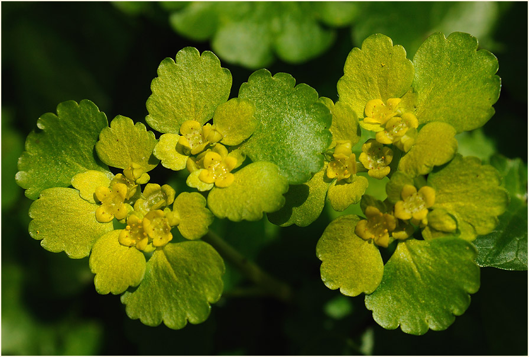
A grasp on the green leaf with serrated edge at (425, 285) requires a jaw opening of about 1.7 centimeters.
The maximum extent of the yellow-green flower cluster at (397, 217) is roughly 1.2 centimeters.
The yellow-green flower cluster at (397, 217) appears at a camera distance of 10.0 centimeters.
